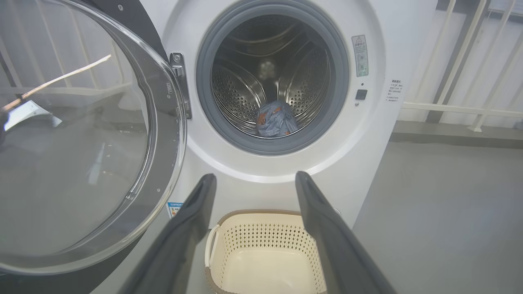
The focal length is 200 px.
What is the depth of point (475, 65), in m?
1.16
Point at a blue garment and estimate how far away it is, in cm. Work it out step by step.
Position in the image: (276, 125)
Endpoints: (256, 125), (292, 114)
Apparent size = sqrt((292 - 256)^2 + (125 - 114)^2) = 38 px
True size: about 11.5 cm
Distance = focal length * true size / apparent size = 200 * 11.5 / 38 = 60.5 cm
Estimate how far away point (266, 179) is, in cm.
53.4
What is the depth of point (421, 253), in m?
0.58
